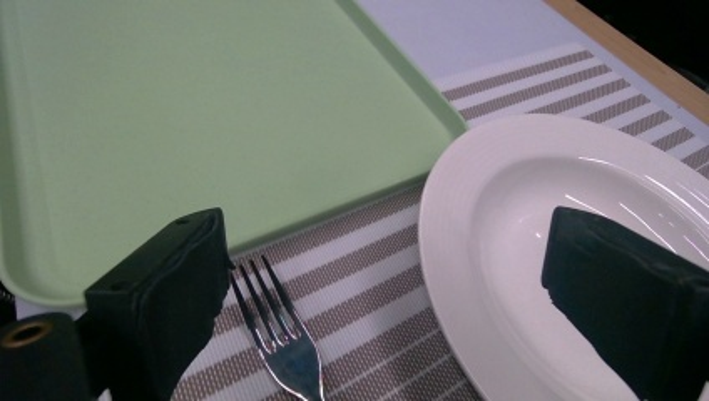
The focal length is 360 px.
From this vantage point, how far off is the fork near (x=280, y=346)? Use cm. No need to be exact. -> ~17 centimeters
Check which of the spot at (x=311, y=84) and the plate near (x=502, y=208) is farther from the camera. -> The spot at (x=311, y=84)
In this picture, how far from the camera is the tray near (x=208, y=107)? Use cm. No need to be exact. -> ~24 centimeters
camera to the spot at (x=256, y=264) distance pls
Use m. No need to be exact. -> ~0.19 meters
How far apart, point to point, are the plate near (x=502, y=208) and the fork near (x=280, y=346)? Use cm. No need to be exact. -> ~15 centimeters
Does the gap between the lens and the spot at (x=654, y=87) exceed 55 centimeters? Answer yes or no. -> No
